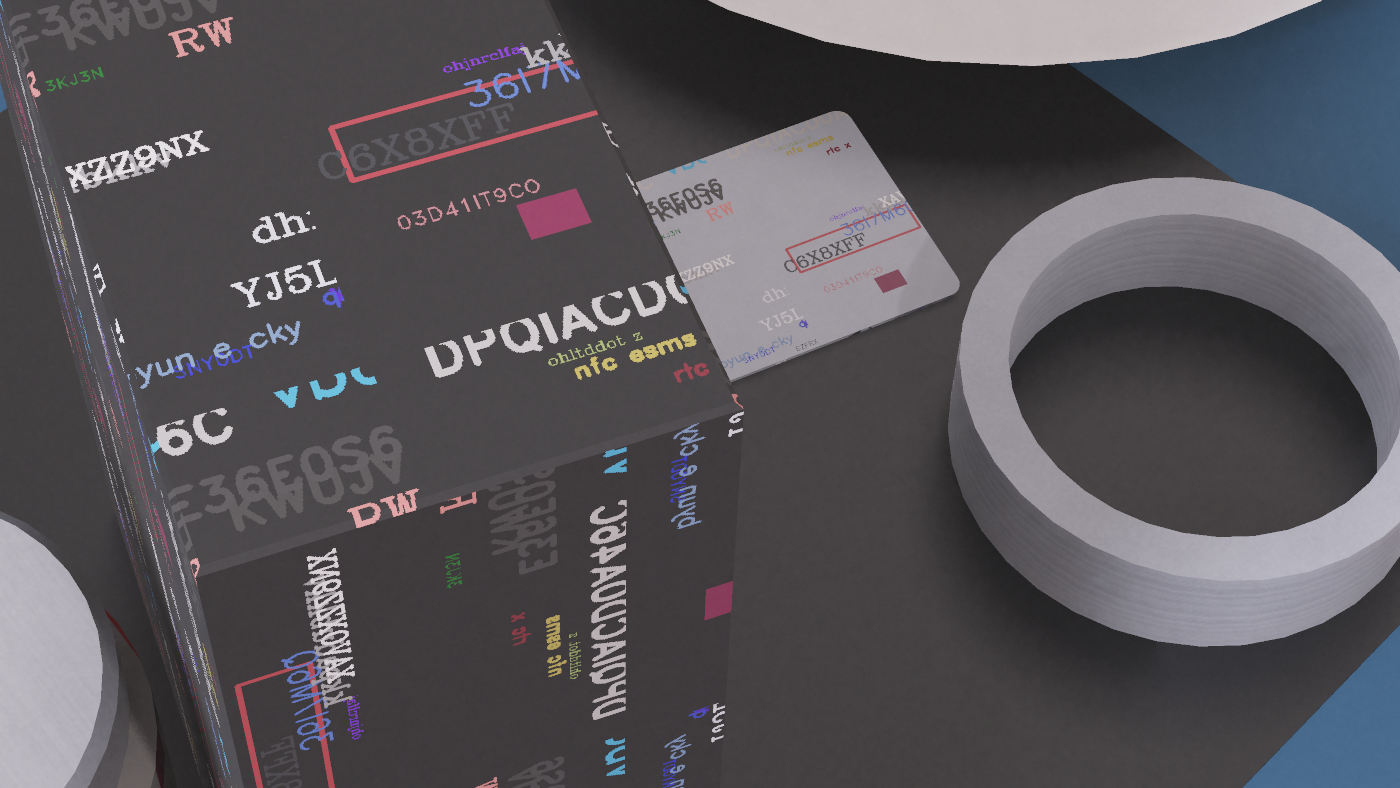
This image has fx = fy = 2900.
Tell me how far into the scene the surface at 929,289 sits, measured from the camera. The camera sees the surface at 929,289 at a depth of 59.5 cm.
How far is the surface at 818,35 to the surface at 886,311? The segment joining the surface at 818,35 and the surface at 886,311 has a length of 6.2 cm.
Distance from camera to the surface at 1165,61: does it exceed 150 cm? No.
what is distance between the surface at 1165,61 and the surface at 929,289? The estimated distance from the surface at 929,289 to the surface at 1165,61 is 8.4 cm.
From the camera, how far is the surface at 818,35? The surface at 818,35 appears at a camera distance of 60.8 cm.
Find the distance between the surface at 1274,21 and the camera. The photo places the surface at 1274,21 at a depth of 64.1 cm.
